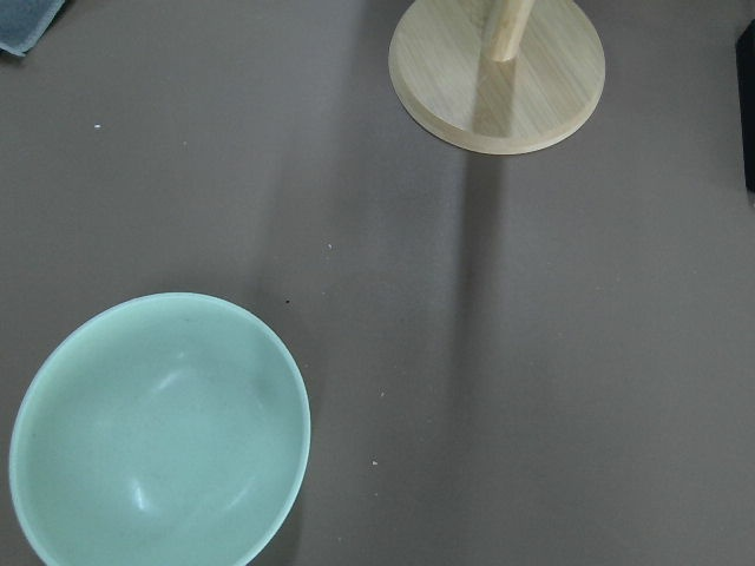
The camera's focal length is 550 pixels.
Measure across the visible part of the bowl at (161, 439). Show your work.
True size ≈ 13.4 cm
Edges: (14, 429), (309, 429)
Apparent size = 309 − 14 = 295 px
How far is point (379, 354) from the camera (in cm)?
31.7
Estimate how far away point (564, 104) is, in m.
0.363
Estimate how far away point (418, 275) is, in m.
0.334
